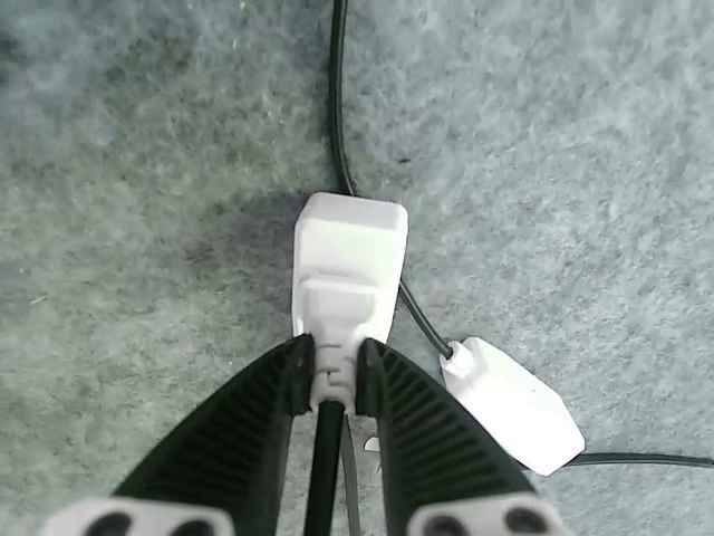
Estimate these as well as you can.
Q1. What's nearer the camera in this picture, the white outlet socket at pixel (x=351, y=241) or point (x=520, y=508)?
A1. point (x=520, y=508)

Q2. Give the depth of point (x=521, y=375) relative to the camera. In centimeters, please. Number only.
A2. 18.6

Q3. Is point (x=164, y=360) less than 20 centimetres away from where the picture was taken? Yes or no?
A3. Yes

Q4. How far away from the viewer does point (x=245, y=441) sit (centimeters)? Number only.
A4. 9.1

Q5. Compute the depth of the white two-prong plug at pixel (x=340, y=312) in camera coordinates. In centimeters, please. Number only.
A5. 12.9

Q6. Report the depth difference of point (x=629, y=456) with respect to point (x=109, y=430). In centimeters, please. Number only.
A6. 6.0

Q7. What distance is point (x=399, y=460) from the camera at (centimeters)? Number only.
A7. 8.9

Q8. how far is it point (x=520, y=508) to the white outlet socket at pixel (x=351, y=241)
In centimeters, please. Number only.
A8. 7.2

